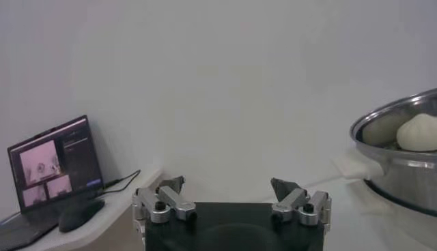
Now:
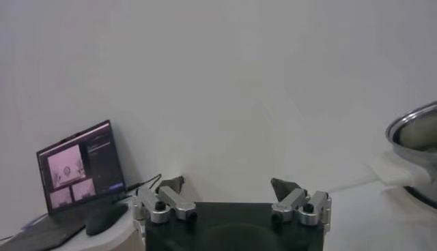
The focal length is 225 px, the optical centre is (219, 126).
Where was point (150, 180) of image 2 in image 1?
[129, 176]
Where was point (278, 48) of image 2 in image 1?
[257, 46]
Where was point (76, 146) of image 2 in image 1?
[51, 142]
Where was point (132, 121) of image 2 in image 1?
[110, 117]
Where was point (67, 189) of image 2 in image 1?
[41, 186]
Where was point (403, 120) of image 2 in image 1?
[366, 119]
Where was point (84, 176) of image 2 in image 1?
[59, 172]
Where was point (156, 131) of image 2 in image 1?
[134, 127]
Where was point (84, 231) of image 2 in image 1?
[57, 228]
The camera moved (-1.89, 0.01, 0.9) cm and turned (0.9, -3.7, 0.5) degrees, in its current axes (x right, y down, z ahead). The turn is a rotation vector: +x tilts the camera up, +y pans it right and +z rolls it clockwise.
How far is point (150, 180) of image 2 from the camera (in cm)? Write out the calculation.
Same point in image 1: (129, 176)
Lens distortion: small
With the camera's turn undone = (129, 176) rotated by (-0.9, 3.7, -0.5) degrees = (146, 179)
Disparity in x = 146 - 150 = -4 px, too small to triangulate
Estimated depth ≈ 76.3 cm
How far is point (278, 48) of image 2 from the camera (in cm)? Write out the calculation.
Same point in image 1: (257, 46)
Lens distortion: small
With the camera's turn undone = (257, 46) rotated by (-0.9, 3.7, -0.5) degrees = (271, 49)
Disparity in x = 271 - 278 = -7 px, too small to triangulate
Estimated depth ≈ 62.5 cm
